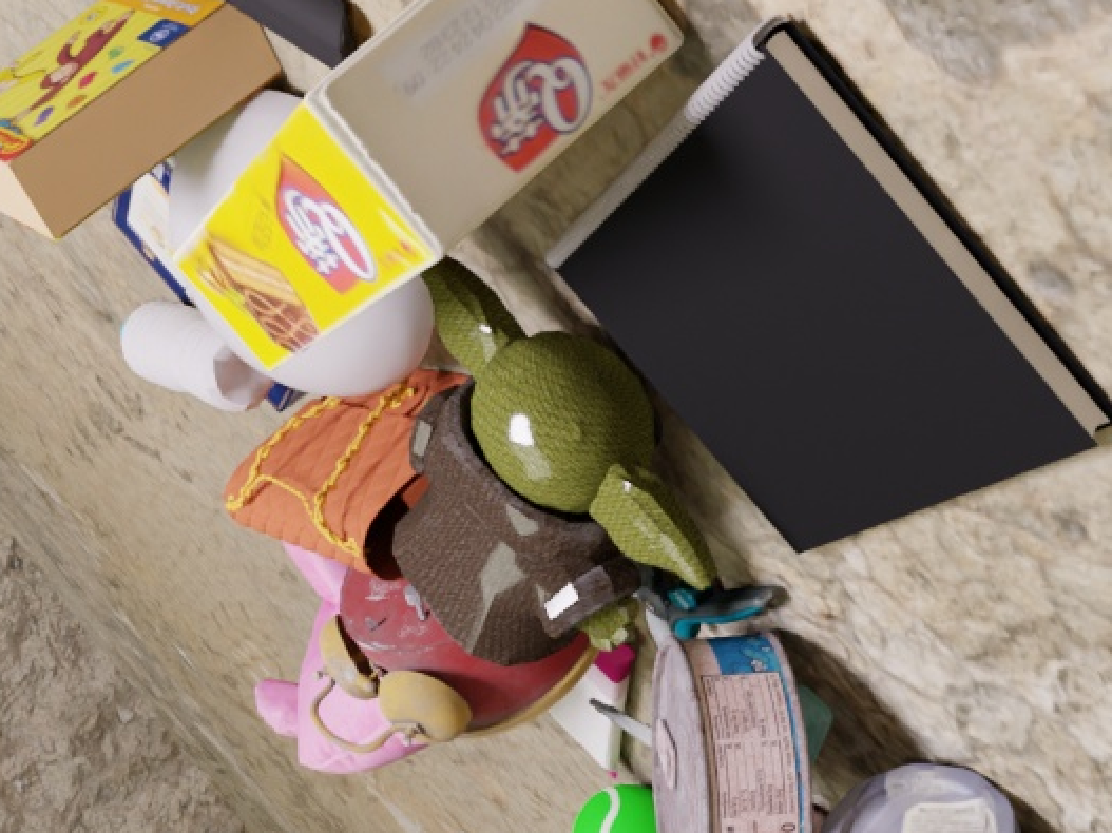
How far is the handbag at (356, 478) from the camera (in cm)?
93.3
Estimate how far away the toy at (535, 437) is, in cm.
79.4
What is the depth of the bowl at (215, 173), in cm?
86.8
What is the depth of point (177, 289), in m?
0.966
